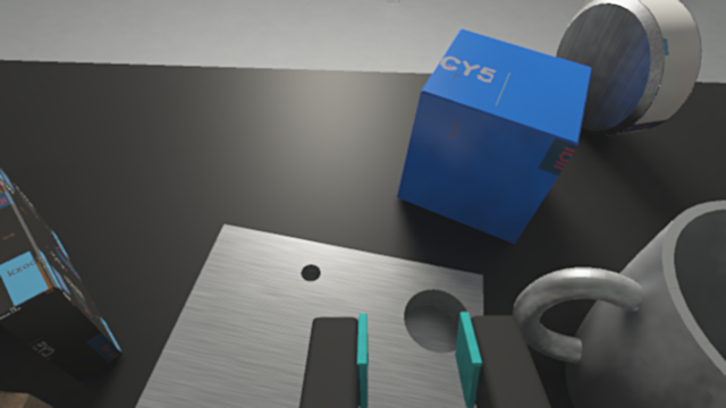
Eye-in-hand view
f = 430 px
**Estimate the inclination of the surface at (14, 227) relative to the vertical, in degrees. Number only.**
90

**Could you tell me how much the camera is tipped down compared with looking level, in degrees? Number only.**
51

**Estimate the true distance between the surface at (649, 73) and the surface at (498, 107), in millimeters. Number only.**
115

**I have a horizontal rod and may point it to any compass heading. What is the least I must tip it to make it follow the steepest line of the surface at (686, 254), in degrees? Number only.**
88

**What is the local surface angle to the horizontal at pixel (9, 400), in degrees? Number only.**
2

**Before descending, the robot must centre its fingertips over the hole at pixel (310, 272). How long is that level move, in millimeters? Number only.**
58

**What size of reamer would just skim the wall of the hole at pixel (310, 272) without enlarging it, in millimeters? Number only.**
9

